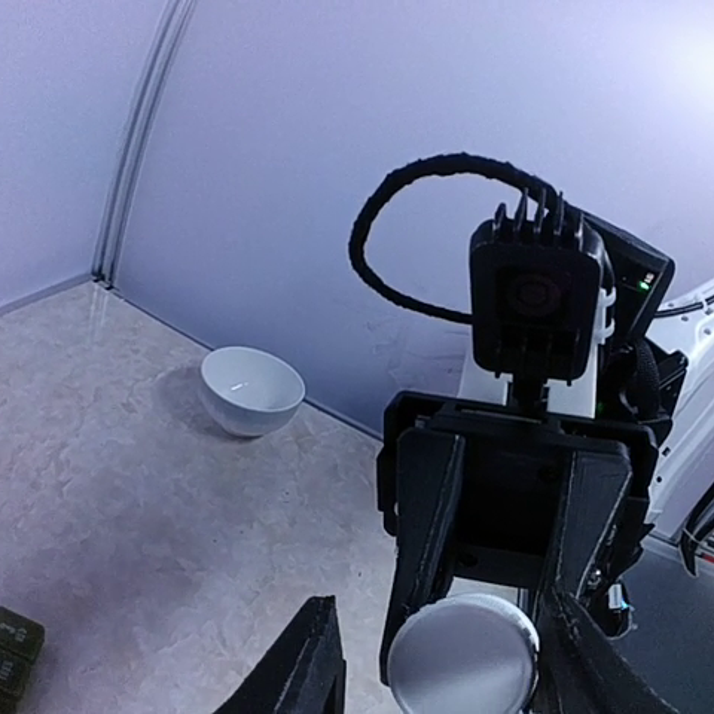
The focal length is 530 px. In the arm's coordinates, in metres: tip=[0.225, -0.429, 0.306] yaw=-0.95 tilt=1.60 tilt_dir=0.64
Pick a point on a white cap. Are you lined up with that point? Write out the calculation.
White cap: pixel (463, 658)
Where the gripper would land if lowered vertically: (439, 617)
Error right in the image ≈ 0.006 m
Error up in the image ≈ -0.008 m
Image right, in the arm's axes = (cos(yaw), sin(yaw)) = (cos(-0.95), sin(-0.95)) = (0.582, -0.813)
Image up, in the arm's axes = (-sin(yaw), cos(yaw)) = (0.813, 0.582)
Move = error right * image right + error up * image up = 0.006 * (0.582, -0.813) + (-0.008) * (0.813, 0.582) = (-0.003, -0.010) m
Goal = tip + move = (0.225, -0.429) + (-0.003, -0.010) = (0.222, -0.439) m
Length of the move = sqrt((-0.003)^2 + (-0.010)^2) = 0.010 m
Lined up (within 0.02 m)? 0.010 < 0.02, so yes
